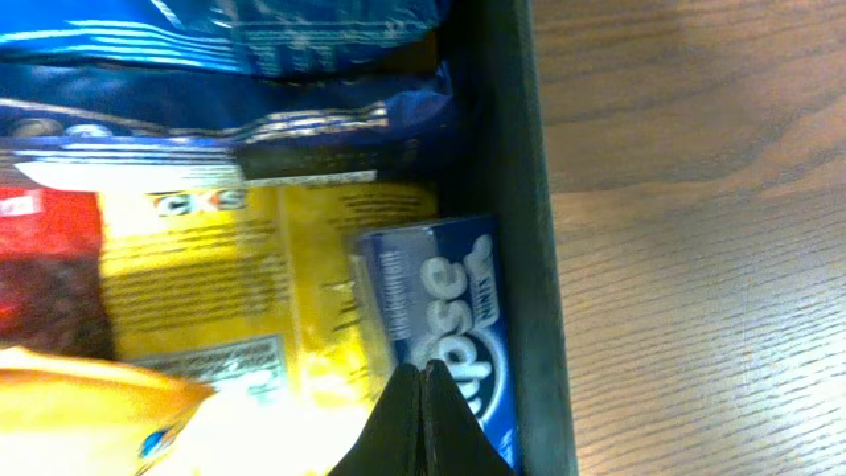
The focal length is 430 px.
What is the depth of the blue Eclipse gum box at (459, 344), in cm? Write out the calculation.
Real size ≈ 2.7 cm
Opposite edges: (395, 352), (505, 340)
Apparent size = sqrt((505 - 395)^2 + (352 - 340)^2) = 111 px
Depth = focal length * real size / apparent size = 430 * 2.7 / 111 = 10.5 cm
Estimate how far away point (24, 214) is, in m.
0.109
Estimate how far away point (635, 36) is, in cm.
17.8
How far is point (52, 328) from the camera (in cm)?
10.9
